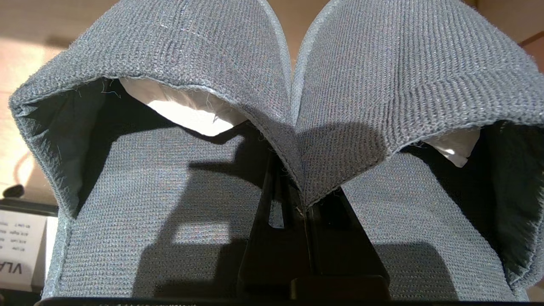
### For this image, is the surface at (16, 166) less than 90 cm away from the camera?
Yep

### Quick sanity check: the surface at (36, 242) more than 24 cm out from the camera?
Yep

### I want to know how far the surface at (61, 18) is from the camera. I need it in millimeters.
621 mm

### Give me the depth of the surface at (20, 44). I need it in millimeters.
610 mm

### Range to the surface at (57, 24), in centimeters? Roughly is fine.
62 cm

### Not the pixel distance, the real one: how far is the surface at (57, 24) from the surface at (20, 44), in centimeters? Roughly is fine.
9 cm

